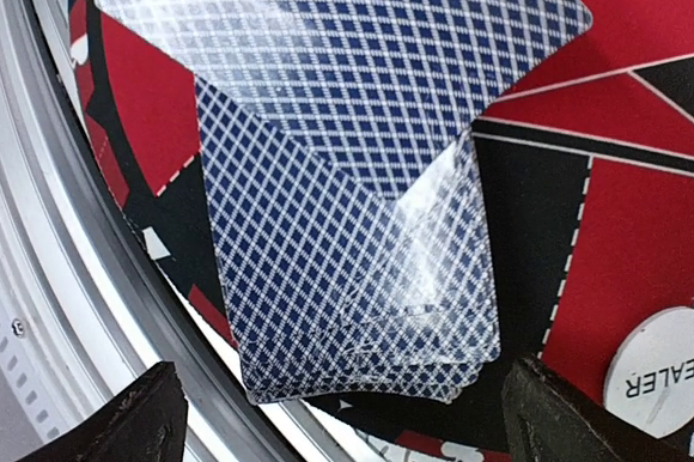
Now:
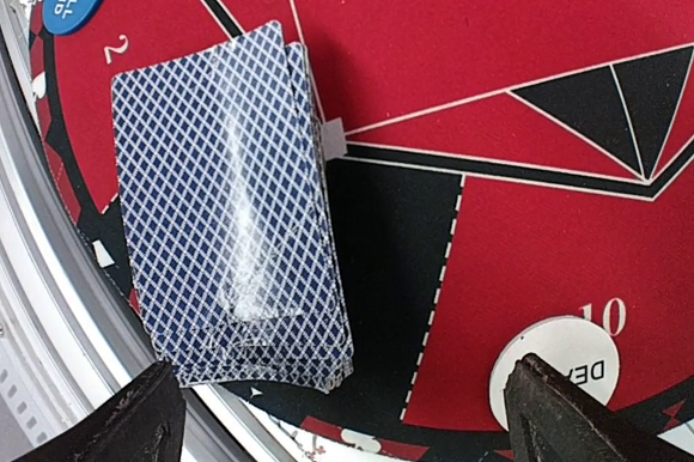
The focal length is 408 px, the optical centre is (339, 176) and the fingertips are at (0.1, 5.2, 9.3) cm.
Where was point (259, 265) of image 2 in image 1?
[387, 254]
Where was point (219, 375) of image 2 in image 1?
[311, 388]
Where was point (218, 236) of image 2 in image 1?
[332, 219]
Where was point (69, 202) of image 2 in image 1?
[114, 183]
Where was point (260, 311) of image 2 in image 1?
[384, 310]
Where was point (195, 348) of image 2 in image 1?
[294, 358]
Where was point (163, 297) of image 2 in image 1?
[258, 295]
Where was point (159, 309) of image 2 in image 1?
[252, 310]
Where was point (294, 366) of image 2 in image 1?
[416, 374]
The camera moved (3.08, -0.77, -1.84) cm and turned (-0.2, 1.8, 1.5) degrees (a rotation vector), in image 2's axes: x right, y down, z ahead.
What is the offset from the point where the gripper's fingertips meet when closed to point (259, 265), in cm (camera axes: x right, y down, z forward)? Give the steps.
Match in image 1: (387, 254)
Lens distortion: small
With the camera's turn undone = (387, 254) rotated by (0.2, -1.8, -1.5) degrees = (376, 251)
Disparity in x = 376 - 259 = 117 px
Pixels from centre = 376 - 339 = 37 px
Depth = (focal length * move right - pixels from centre * move ahead) / disparity = (408 * 3.08 - 37 * (-1.84)) / 117 = (1256.64 - (-68.08)) / 117 = 1324.72 / 117 = 11.3 cm
Right of the camera = (x - centre x) * depth / focal length = (259 - 339) * 11.3 / 408 = -2.2 cm
Down from the camera = (y - centre y) * depth / focal length = (265 - 176) * 11.3 / 408 = 2.5 cm
Offset = (right, down, depth) - fingertips = (-2.2, 2.5, 11.3) - (0.1, 5.2, 9.3) = (-2.3, -2.7, 2.0) cm
Would the fingertips close on that exact spot? no
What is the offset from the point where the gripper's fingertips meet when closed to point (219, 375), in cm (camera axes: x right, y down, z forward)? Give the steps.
Match in image 1: (311, 388)
Lens distortion: too large to triangulate
Estimated depth ≈ 12.2 cm
Right of the camera ≈ -4.0 cm
Down from the camera ≈ 6.7 cm
Offset = (right, down, depth) - fingertips = (-4.0, 6.7, 12.2) - (0.1, 5.2, 9.3) = (-4.1, 1.5, 2.9) cm
Would the fingertips close on that exact spot? no
